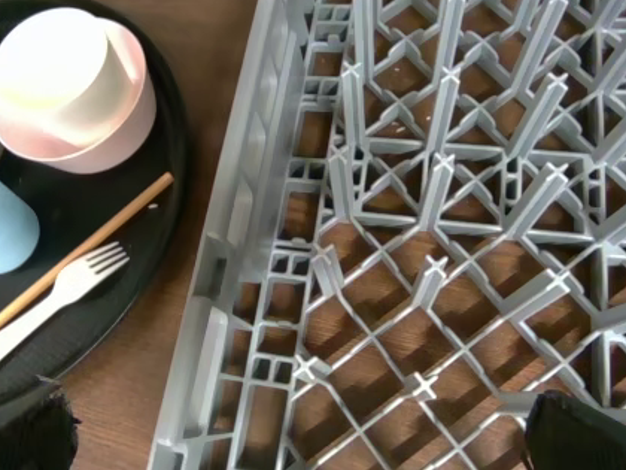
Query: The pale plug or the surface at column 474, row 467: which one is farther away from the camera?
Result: I can't answer that: there isn't a pale plug in the photo.
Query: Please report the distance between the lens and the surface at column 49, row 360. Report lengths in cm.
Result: ~32.4 cm.
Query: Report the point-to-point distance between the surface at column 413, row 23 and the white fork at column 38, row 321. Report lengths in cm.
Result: ~35.4 cm.
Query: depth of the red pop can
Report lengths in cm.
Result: I don't see any red pop can in this image.
